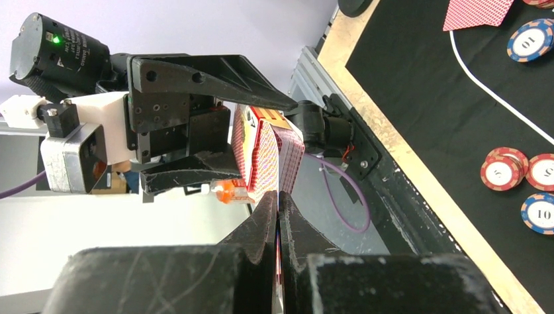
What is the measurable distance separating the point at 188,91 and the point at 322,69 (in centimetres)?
51.4

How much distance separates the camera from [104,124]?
0.22 metres

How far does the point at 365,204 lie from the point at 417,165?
0.348 ft

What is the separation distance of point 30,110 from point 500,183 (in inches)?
17.36

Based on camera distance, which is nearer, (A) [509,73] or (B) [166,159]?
(B) [166,159]

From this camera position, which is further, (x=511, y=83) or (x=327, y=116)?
(x=327, y=116)

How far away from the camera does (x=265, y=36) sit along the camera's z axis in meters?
0.70

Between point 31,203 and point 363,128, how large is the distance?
3010 mm

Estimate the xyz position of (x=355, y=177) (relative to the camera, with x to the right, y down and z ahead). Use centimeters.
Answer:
(15.5, 4.1, 56.4)

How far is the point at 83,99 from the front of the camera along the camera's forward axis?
210 mm

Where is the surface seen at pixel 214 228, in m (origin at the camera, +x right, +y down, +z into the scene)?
(-0.589, 0.674, 2.718)

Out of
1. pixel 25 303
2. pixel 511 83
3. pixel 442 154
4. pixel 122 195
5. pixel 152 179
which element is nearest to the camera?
pixel 152 179

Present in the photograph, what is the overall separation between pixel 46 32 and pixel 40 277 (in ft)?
8.50

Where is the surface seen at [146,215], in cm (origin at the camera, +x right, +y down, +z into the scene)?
(-120.1, 53.9, 264.4)

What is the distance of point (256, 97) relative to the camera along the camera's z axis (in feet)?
0.75

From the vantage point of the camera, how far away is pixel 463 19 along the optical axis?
37.9cm

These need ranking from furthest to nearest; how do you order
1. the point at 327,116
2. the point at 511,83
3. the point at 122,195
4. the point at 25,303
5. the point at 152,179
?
the point at 122,195
the point at 25,303
the point at 327,116
the point at 511,83
the point at 152,179

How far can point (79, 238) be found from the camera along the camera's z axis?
2347 millimetres

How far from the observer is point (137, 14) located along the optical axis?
0.58 m

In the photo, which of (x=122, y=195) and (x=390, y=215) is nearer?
(x=390, y=215)

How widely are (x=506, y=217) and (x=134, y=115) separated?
1.347ft

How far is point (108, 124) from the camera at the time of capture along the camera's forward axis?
22.2 centimetres

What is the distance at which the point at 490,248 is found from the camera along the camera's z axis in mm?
347
